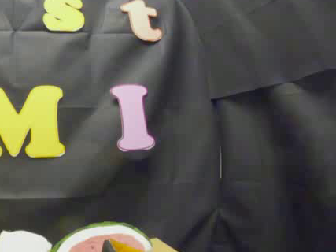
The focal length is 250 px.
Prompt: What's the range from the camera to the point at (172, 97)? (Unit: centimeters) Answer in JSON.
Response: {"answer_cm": 112.6}

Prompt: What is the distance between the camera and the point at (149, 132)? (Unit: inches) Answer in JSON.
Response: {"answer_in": 40.8}

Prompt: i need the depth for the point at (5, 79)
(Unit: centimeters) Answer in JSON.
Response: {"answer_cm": 76.3}

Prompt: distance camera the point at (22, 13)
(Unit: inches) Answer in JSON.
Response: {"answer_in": 33.0}

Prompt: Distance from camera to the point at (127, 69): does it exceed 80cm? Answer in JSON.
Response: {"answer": true}

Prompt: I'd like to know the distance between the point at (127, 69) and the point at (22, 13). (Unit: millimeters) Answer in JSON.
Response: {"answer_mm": 522}

